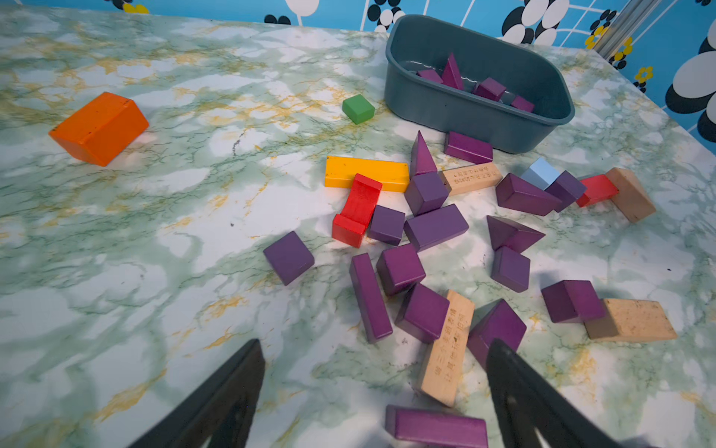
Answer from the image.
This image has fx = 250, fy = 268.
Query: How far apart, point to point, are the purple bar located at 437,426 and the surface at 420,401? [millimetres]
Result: about 29 millimetres
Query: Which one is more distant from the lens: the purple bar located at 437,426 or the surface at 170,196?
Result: the surface at 170,196
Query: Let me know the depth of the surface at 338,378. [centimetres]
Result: about 18.4 centimetres
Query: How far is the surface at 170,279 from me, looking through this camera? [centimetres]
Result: about 19.6 centimetres
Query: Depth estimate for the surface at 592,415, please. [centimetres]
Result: about 20.1 centimetres
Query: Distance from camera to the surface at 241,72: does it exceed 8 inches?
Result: yes
